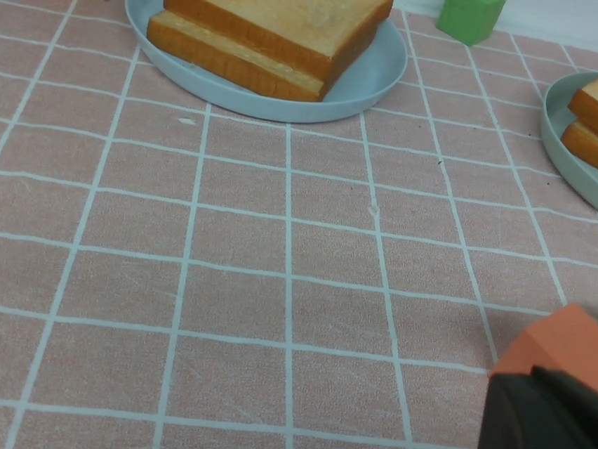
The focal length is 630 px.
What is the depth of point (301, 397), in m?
0.237
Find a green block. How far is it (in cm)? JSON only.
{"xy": [467, 20], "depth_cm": 48.0}
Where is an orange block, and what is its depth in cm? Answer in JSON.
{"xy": [567, 345], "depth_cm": 23.4}
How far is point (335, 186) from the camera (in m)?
0.333
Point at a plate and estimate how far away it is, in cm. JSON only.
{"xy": [373, 74], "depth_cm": 41.7}
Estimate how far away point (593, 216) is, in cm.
36.7
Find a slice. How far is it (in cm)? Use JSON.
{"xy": [589, 146], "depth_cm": 39.2}
